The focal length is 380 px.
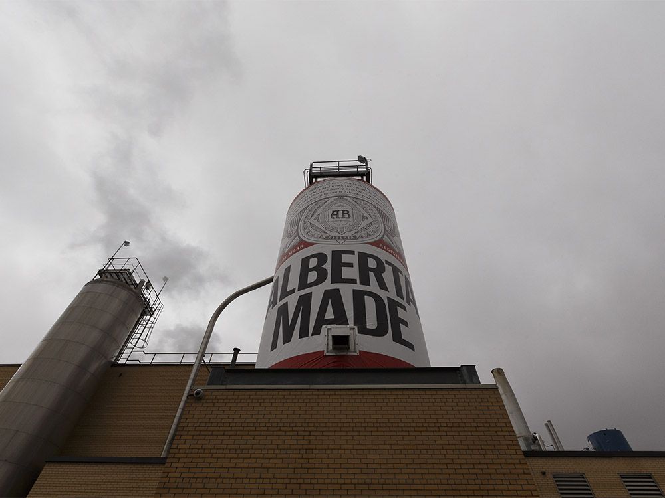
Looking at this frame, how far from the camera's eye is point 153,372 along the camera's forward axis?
18.8 meters

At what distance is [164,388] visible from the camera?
59.5 feet

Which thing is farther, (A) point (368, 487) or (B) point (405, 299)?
(B) point (405, 299)

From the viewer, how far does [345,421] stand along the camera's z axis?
7004mm

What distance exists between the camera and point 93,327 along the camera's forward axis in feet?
54.9

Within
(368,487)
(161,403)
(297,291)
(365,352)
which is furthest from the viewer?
(161,403)

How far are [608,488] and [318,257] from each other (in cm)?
957

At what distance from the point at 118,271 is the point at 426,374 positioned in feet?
58.1

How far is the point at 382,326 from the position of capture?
1096 centimetres

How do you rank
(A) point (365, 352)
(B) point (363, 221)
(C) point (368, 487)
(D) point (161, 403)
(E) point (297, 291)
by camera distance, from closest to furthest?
1. (C) point (368, 487)
2. (A) point (365, 352)
3. (E) point (297, 291)
4. (B) point (363, 221)
5. (D) point (161, 403)

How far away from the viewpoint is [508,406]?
48.0ft

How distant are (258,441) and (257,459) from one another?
0.31m

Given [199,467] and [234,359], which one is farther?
[234,359]

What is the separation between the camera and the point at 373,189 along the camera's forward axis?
17.2 m

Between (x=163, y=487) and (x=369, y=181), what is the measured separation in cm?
1746

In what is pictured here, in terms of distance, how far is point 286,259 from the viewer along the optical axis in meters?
14.0

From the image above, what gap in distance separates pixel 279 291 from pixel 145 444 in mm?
9726

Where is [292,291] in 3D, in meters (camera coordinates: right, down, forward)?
(-1.32, 1.41, 12.36)

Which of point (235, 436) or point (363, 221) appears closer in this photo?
point (235, 436)

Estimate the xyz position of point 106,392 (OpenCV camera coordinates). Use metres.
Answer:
(-10.56, 6.70, 17.61)

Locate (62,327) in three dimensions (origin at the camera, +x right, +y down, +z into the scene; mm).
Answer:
(-11671, 3411, 16297)

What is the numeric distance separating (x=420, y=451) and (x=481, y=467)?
3.37 ft

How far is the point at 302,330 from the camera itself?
1087cm
